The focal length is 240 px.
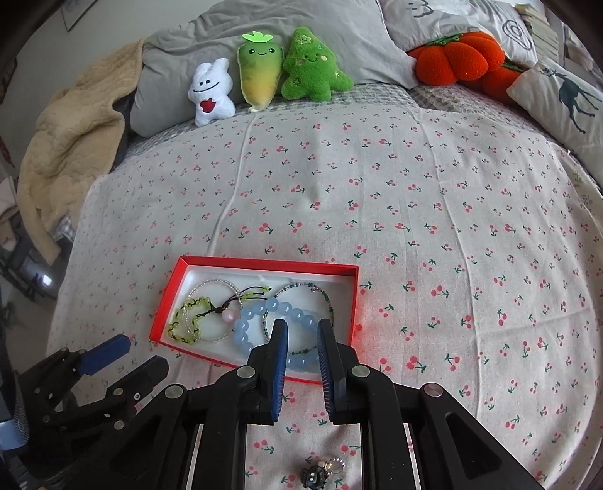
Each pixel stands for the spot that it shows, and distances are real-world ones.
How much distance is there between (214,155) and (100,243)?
322 millimetres

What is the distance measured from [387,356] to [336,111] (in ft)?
1.24

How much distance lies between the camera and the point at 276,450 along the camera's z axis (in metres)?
0.14

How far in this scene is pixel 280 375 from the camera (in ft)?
0.25

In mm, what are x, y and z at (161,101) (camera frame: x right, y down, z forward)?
(-417, -445, 530)

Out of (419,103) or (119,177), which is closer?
(119,177)

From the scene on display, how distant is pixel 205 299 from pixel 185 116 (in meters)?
0.64

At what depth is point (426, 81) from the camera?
497mm

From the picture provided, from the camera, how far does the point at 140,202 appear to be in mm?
397

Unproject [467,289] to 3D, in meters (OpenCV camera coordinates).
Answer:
(0.165, 0.040, 0.192)

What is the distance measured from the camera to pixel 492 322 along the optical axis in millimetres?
167

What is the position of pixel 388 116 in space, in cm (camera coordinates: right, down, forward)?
(14.5, -22.2, 34.3)

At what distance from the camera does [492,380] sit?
0.13m

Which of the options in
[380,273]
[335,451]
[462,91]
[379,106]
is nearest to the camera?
[335,451]

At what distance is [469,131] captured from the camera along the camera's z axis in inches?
11.80

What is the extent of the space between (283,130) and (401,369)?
368mm

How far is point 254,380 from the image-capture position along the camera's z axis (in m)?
0.07

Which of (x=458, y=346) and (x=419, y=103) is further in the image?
(x=419, y=103)

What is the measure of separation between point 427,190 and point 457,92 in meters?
0.44

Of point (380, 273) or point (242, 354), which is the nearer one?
point (242, 354)

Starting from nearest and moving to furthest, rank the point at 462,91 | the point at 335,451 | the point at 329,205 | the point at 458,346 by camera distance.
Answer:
1. the point at 335,451
2. the point at 458,346
3. the point at 329,205
4. the point at 462,91

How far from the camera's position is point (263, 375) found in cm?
7.4

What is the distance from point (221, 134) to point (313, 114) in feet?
0.56
